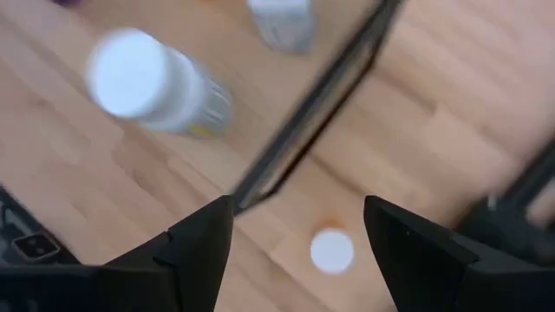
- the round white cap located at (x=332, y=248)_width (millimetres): 44
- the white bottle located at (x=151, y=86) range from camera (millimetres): 136
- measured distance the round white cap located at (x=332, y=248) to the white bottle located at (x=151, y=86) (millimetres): 234
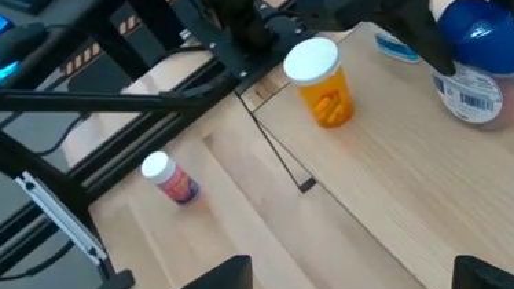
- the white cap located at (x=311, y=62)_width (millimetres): 45
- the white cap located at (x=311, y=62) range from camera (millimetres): 347
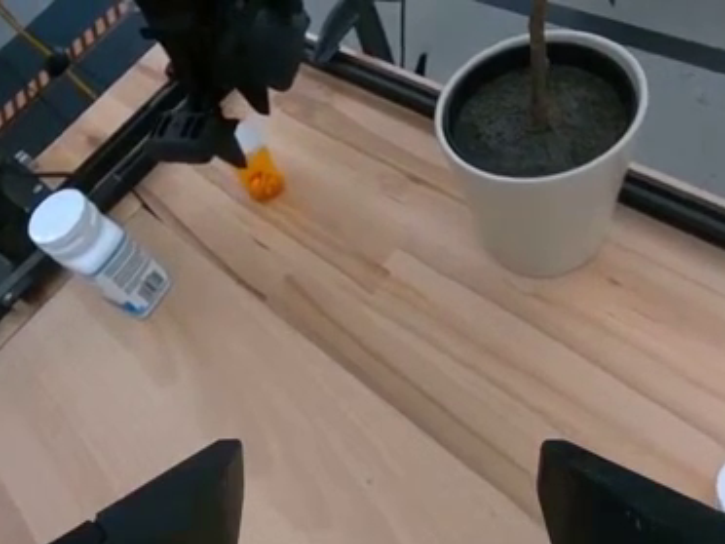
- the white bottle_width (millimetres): 36
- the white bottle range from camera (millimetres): 364
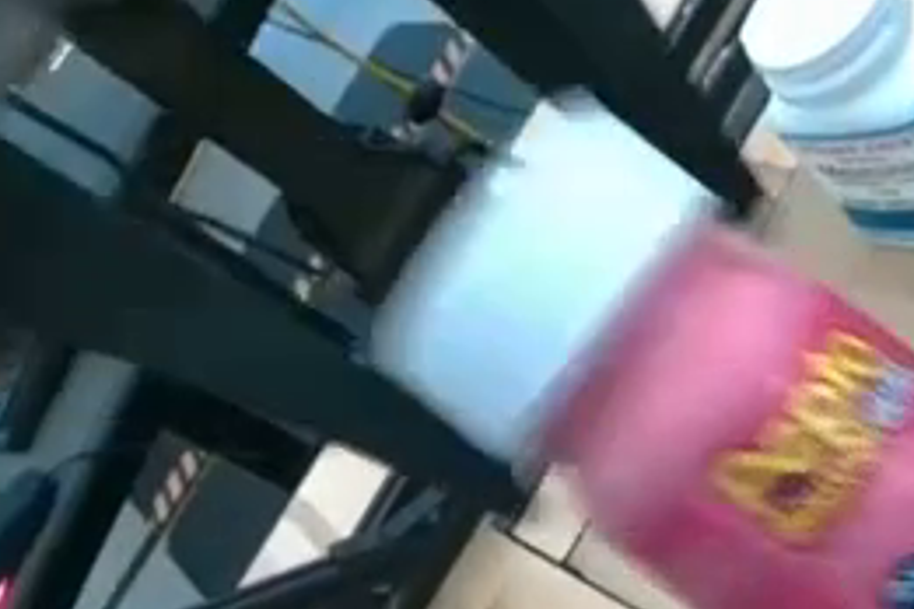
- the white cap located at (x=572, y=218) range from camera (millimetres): 108
